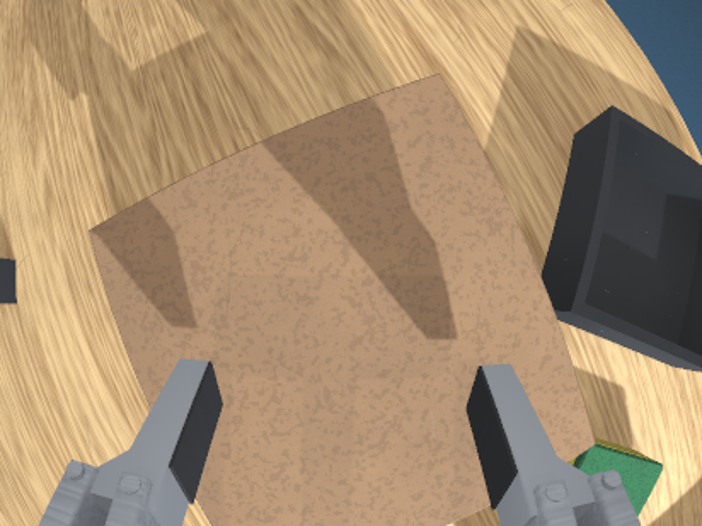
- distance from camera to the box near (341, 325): 126 millimeters
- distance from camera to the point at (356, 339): 126 millimeters
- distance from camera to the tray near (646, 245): 179 millimeters
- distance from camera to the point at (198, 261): 128 millimeters
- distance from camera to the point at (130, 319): 126 millimeters
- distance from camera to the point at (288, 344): 126 millimeters
